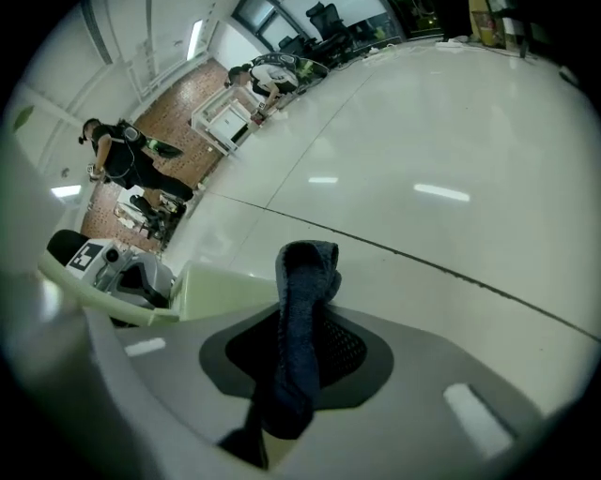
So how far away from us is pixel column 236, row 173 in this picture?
26.6 inches
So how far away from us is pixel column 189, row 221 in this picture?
40.0 inches
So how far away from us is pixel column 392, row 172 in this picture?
6.0 inches
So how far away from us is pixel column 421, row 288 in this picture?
3.5 inches
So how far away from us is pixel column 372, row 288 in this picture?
4.5 inches
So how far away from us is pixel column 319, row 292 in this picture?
3.4 inches
